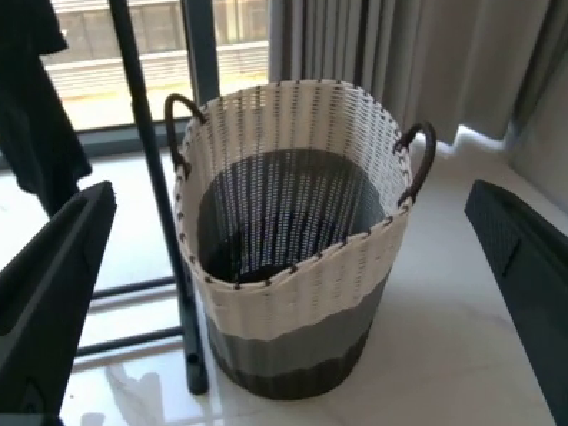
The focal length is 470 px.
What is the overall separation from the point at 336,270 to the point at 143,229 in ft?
2.582

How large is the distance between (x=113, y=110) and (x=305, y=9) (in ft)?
2.311

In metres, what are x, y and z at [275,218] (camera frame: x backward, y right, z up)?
(-1.169, -0.025, -0.012)

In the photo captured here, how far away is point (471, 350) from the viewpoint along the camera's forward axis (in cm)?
110.0

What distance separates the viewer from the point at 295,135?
109.1 centimetres

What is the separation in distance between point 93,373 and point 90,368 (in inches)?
0.64

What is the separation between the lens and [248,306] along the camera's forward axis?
702mm

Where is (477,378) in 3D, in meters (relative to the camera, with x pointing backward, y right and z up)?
(-1.051, 0.419, -0.361)

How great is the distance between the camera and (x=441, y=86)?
1.586 m

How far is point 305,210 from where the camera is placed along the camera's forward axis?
1.182 m

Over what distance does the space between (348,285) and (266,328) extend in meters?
0.148

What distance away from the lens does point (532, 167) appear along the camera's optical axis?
1575 mm

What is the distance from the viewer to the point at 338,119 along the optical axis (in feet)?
3.519

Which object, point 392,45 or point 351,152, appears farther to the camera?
point 392,45

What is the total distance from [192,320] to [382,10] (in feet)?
3.493

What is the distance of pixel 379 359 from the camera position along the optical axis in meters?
1.074

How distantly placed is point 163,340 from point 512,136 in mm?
1354

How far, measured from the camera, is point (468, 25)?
1.488 meters

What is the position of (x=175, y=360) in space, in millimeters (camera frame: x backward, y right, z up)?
(-1049, -249, -336)

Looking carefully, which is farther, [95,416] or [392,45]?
[392,45]

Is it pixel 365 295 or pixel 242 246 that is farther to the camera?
pixel 242 246
